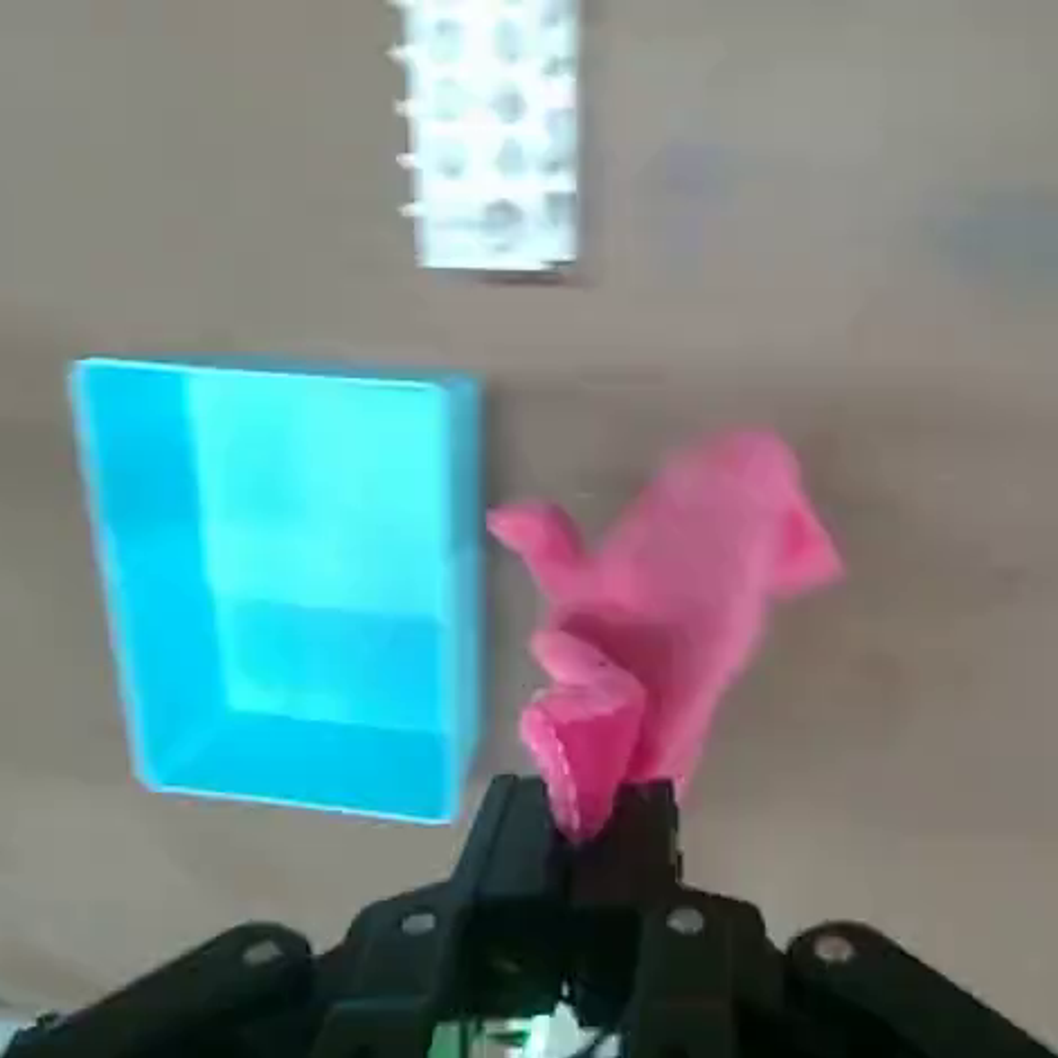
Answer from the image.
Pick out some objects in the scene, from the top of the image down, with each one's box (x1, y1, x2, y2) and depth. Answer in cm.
white perforated tray: [392, 0, 581, 272]; 46.4 cm
blue plastic box: [70, 358, 482, 822]; 68.4 cm

